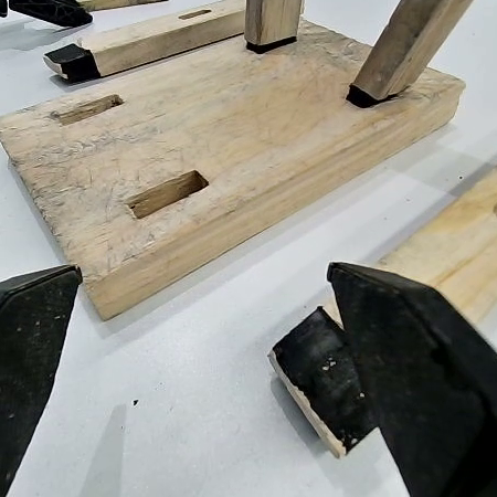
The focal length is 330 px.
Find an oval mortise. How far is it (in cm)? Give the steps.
Position in the image: (93, 107)
Edge pixels: (57, 119), (122, 100)
Size in the image = sqrt((122 - 57)^2 + (119 - 100)^2) = 68 px
Real size: about 4.0 cm
Distance from the camera = focal length * real size / size in the image = 330 * 4.0 / 68 = 19.4 cm
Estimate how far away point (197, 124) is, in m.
0.183
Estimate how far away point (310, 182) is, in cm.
16.6
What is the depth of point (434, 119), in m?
0.201
